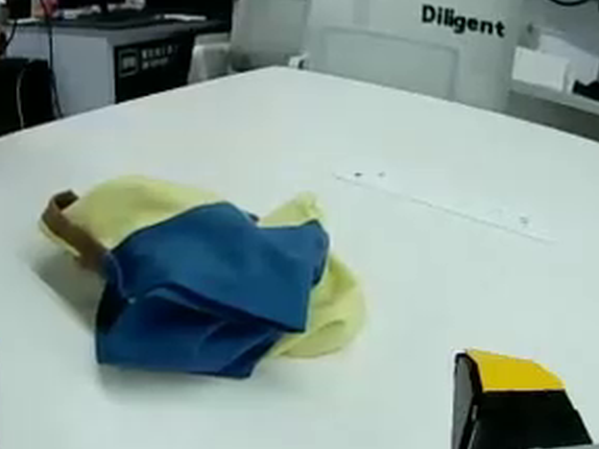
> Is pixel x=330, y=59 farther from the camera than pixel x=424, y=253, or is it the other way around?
pixel x=330, y=59
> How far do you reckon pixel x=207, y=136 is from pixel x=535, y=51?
about 2010 mm
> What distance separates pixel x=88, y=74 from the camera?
about 2114 mm
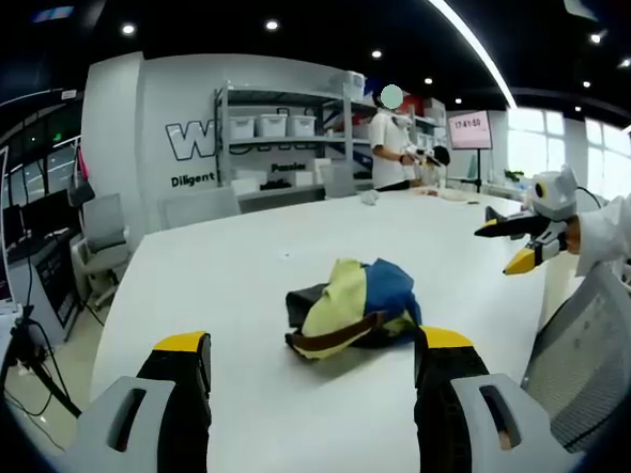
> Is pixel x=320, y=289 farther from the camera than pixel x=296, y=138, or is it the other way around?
pixel x=296, y=138
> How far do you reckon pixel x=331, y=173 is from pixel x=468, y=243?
about 2030 mm
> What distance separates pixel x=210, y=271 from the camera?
about 522 mm
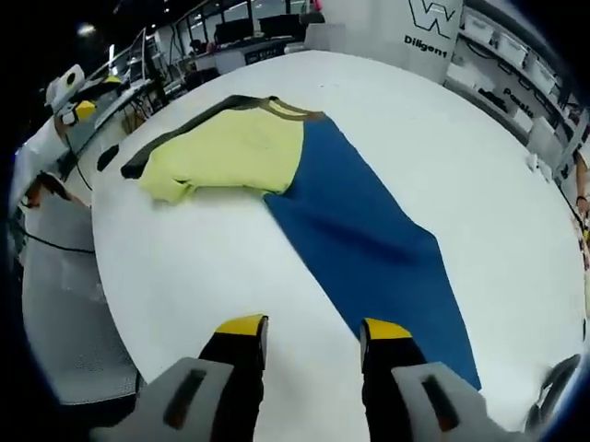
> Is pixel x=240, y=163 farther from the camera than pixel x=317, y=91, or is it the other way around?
pixel x=317, y=91
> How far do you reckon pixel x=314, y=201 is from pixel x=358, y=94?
about 342 mm
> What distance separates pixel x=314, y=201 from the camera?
about 196 mm
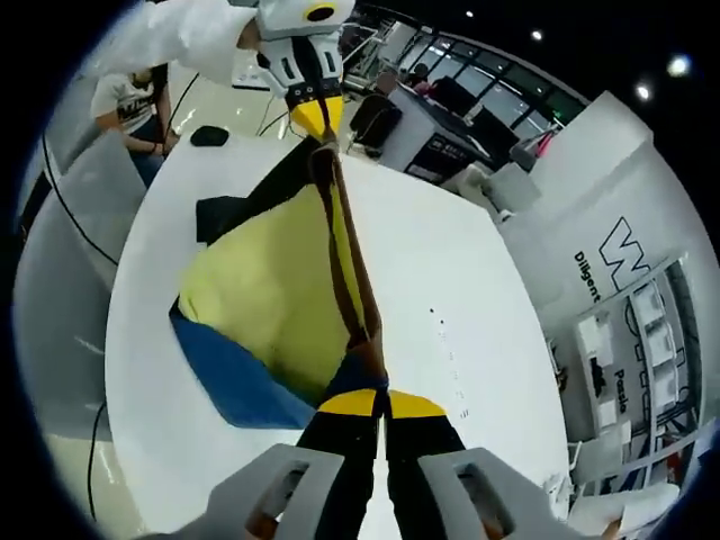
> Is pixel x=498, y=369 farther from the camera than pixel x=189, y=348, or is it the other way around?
pixel x=498, y=369
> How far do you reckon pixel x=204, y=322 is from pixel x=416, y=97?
about 2845 mm
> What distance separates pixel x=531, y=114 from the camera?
about 2340 mm
